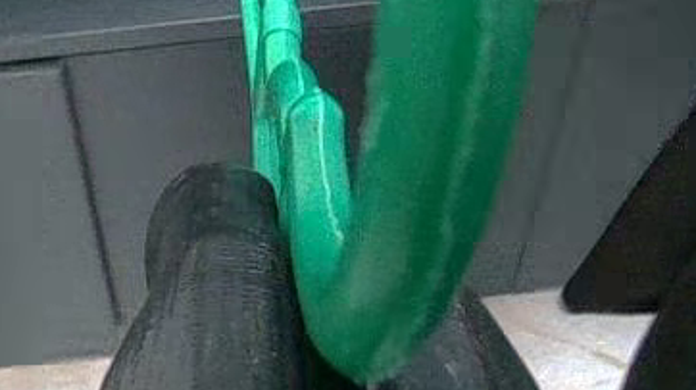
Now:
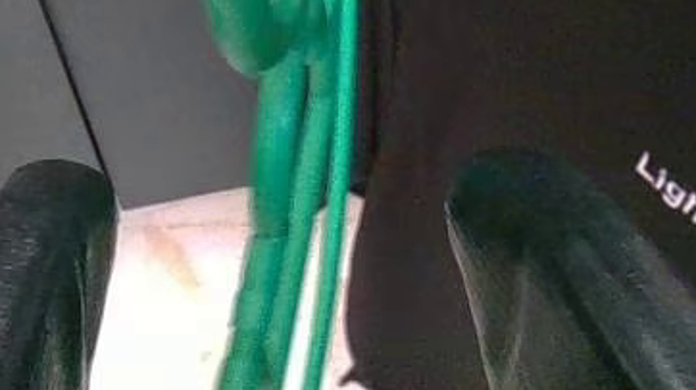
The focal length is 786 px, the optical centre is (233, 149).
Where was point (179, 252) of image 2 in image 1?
out of view
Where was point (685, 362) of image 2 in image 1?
on the gripper
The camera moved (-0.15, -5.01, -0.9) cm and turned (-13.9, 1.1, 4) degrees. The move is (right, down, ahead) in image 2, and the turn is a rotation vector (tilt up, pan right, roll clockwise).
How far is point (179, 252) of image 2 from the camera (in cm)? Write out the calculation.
Match in image 1: out of view, so can't triangulate
Depth ≈ 102.0 cm
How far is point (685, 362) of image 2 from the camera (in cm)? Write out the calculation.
Match in image 1: it moves with the camera, so can't triangulate
Depth ≈ 6.0 cm
